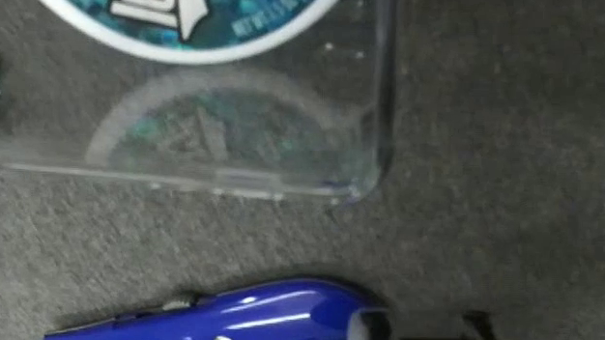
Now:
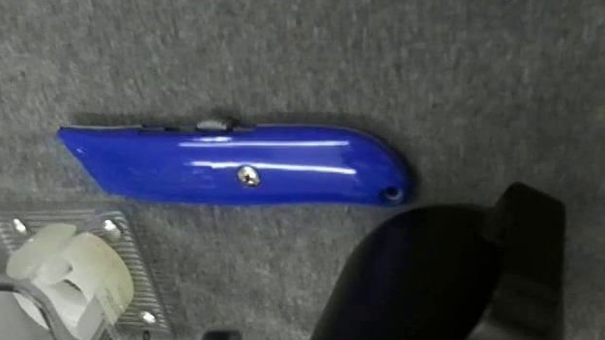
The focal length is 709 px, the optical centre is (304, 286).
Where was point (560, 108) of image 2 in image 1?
[500, 213]
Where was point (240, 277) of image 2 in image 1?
out of view
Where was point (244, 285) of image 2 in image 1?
out of view
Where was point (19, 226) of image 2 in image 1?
out of view
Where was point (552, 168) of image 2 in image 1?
[514, 266]
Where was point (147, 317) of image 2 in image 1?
out of view
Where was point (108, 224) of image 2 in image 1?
out of view
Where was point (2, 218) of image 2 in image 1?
out of view
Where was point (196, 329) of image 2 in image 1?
out of view
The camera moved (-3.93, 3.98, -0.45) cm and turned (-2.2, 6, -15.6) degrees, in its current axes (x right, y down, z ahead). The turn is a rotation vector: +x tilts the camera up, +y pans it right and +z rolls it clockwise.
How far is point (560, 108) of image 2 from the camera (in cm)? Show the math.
In image 1: (500, 213)
Lens distortion: small
With the camera's turn undone = (500, 213) rotated by (2.2, -6, 15.6) degrees = (439, 232)
Shift in y = 232 - 108 = 124 px
Pixels from centre = 232 - 286 = -54 px
Depth = (focal length × move down - pixels from centre × move ahead) / shift = (709 × 3.98 - (-54) × (-0.45)) / 124 = (2821.82 - 24.3) / 124 = 2797.52 / 124 = 22.6 cm
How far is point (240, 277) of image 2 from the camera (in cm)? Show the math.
In image 1: out of view, so can't triangulate
Estimated depth ≈ 31.4 cm
